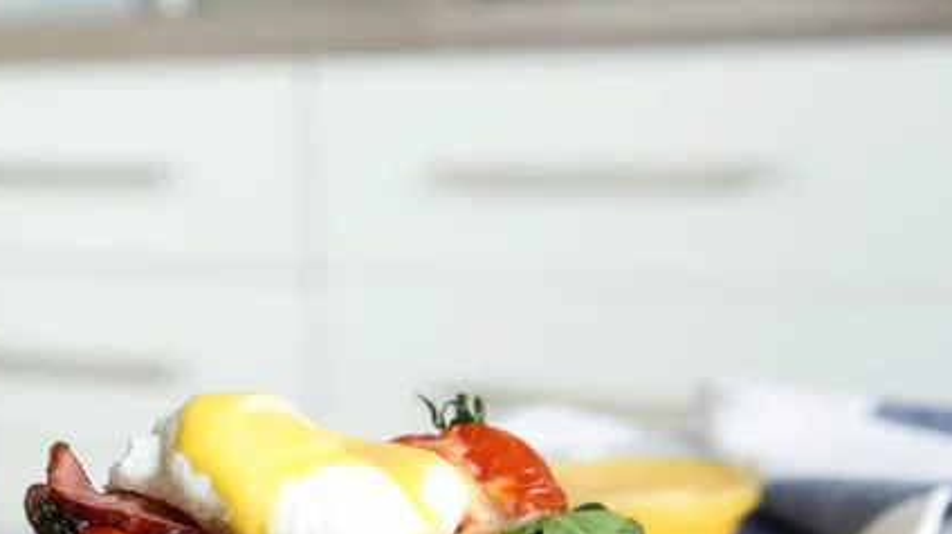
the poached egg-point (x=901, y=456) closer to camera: The poached egg.
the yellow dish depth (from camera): 731 millimeters.
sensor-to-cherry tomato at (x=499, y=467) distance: 579 millimeters.
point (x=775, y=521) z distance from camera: 792 millimeters.
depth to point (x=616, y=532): 573 millimeters.
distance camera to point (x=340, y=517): 537 millimeters.
